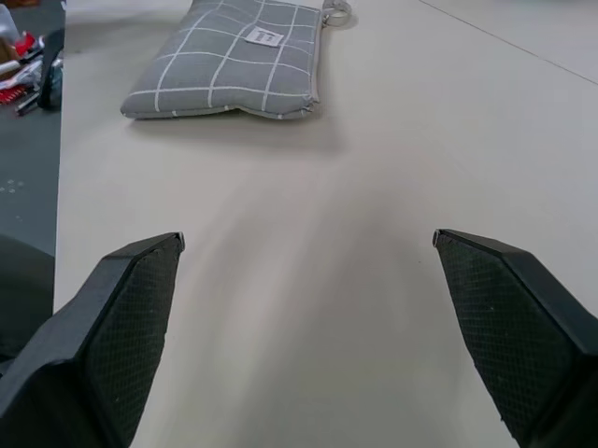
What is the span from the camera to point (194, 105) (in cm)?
22.4

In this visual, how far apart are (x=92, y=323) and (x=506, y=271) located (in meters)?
0.075

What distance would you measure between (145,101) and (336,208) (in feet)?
0.445

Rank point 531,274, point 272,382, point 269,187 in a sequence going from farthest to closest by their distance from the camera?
point 269,187 → point 272,382 → point 531,274

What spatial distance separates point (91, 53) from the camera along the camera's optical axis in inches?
12.04

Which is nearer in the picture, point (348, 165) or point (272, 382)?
point (272, 382)

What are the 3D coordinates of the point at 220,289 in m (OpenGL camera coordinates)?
(-0.031, -0.028, -0.154)

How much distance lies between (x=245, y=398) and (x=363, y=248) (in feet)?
0.263

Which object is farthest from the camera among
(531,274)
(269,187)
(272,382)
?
(269,187)

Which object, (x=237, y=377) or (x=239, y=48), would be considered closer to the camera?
(x=237, y=377)

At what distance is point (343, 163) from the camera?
0.693 ft

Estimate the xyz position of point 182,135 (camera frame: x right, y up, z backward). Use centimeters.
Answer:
(-7.0, 5.6, -23.2)

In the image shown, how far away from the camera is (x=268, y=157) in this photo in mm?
217

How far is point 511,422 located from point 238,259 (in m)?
0.118

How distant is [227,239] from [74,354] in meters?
0.118

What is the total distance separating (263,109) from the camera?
0.223m

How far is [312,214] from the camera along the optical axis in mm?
183

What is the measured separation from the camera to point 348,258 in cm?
16.5

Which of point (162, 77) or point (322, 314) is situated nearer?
point (322, 314)

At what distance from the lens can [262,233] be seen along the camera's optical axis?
0.174 m

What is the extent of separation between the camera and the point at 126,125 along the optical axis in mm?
240

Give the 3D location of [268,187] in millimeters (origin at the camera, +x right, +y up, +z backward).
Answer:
(-14, 20, -197)

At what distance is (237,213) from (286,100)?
0.268 ft
